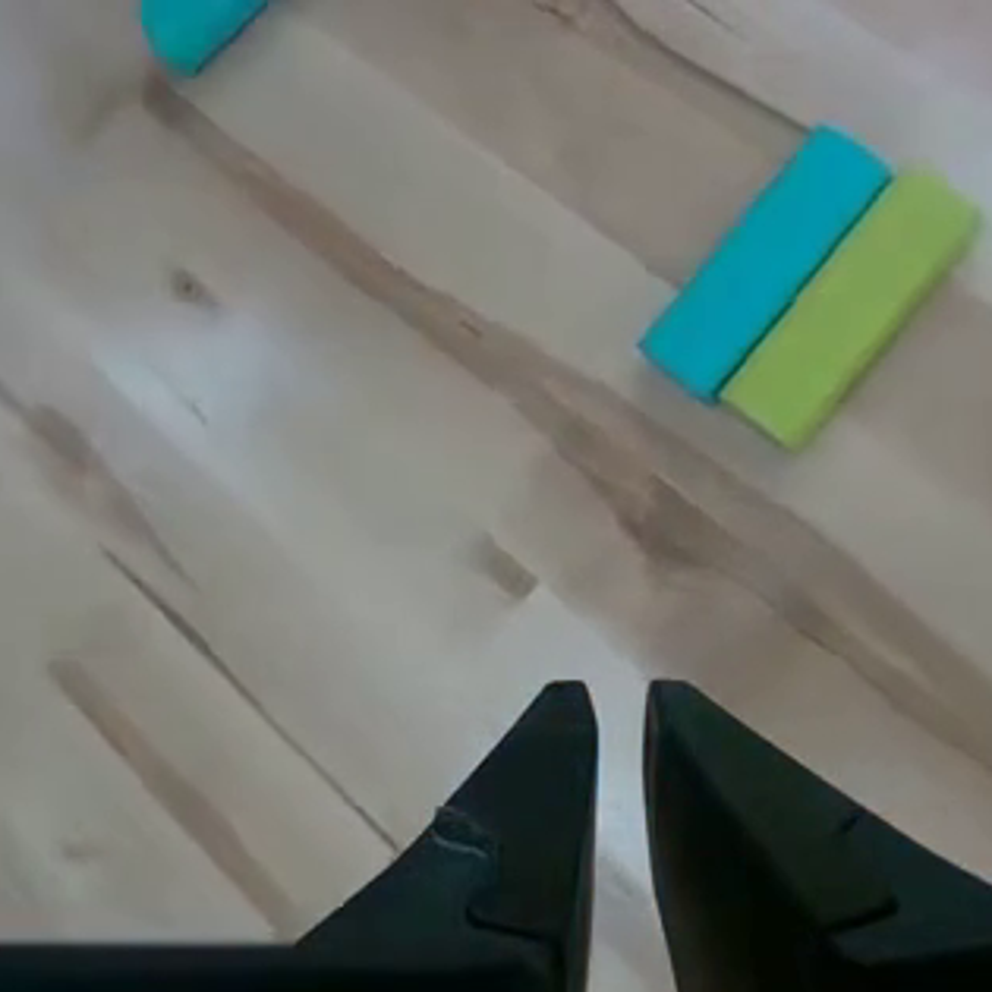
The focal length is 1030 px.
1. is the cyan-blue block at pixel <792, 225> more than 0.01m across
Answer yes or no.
Yes
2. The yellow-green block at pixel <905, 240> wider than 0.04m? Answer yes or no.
No
